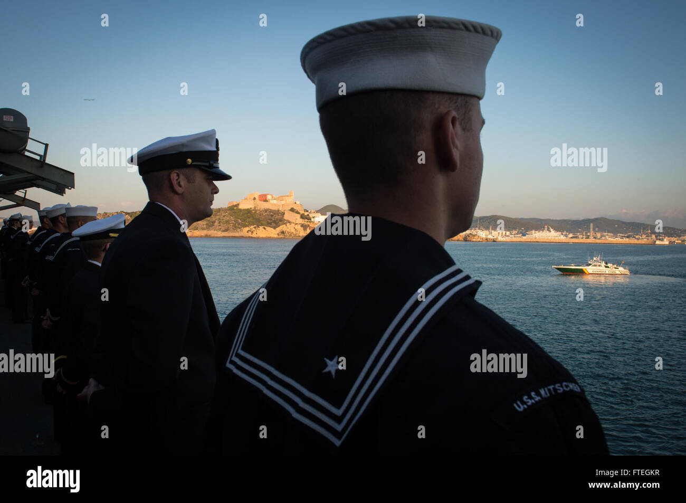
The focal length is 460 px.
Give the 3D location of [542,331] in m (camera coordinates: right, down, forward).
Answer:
(16.80, 6.76, 39.16)

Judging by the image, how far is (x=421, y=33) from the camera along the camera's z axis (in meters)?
1.04

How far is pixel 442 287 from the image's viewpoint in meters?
0.85

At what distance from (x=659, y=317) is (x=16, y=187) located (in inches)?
2279

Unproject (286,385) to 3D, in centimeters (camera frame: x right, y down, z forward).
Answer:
(-12, 28, 96)

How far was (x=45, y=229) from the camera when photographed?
1184 centimetres

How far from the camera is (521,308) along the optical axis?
4981cm

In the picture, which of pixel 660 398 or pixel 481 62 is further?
pixel 660 398

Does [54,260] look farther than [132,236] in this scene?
Yes

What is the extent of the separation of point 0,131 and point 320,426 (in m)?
13.4

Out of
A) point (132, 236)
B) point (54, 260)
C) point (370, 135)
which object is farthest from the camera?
point (54, 260)

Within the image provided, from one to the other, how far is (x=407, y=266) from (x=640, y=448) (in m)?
22.9

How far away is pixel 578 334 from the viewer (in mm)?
39031

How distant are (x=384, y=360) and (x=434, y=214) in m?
0.36

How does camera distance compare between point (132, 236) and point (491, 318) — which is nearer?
point (491, 318)

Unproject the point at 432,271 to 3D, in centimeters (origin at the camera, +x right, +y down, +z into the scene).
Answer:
(17, 4, 88)

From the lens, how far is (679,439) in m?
19.9

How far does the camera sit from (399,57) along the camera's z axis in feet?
3.35

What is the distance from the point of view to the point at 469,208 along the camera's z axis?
1.11 m

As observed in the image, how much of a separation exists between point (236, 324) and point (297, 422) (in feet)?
1.53

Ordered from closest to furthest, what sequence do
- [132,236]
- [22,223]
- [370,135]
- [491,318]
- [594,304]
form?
[491,318] < [370,135] < [132,236] < [22,223] < [594,304]

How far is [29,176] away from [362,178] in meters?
13.8

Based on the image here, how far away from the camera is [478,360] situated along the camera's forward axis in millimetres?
782
